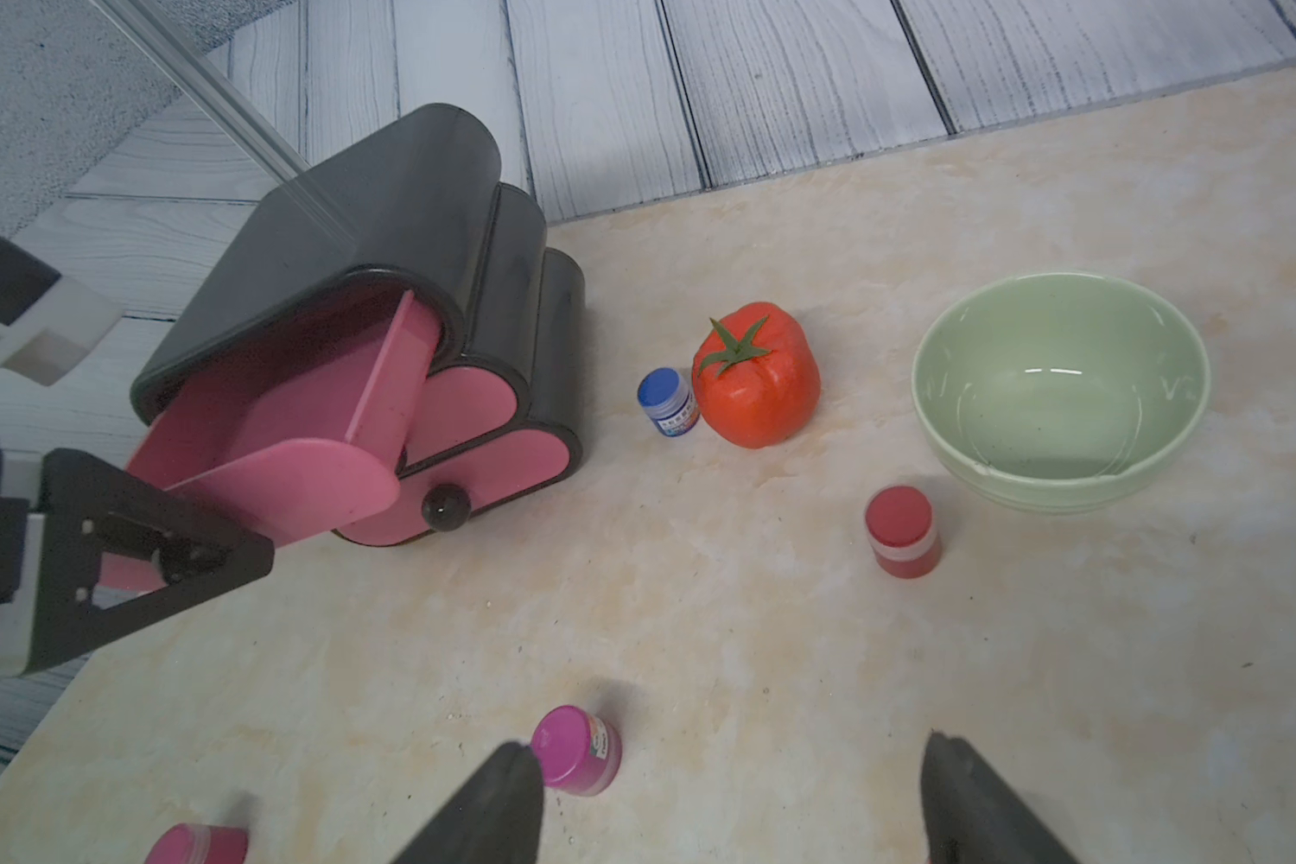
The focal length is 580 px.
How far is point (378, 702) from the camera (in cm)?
36.2
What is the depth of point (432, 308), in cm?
31.3
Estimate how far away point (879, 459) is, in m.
0.329
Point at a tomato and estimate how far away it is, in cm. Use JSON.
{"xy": [753, 361], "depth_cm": 32.0}
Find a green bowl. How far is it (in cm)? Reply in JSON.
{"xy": [1064, 369], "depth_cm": 29.2}
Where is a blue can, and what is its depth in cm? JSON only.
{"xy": [667, 394], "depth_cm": 37.9}
